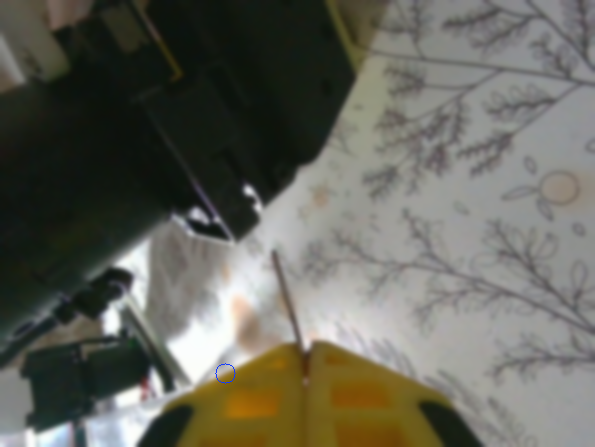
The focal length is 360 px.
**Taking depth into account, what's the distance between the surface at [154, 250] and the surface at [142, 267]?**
0.066 m.

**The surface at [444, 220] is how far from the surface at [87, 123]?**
0.110 m.

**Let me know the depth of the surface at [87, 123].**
0.089 m.

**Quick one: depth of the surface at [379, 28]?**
0.134 m.

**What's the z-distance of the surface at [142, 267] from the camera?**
0.446 m.

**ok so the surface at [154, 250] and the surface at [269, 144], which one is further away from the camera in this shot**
The surface at [154, 250].

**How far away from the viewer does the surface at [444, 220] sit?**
0.123 m.

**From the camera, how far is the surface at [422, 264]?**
0.132 m.

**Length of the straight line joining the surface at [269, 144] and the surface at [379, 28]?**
0.066 m.

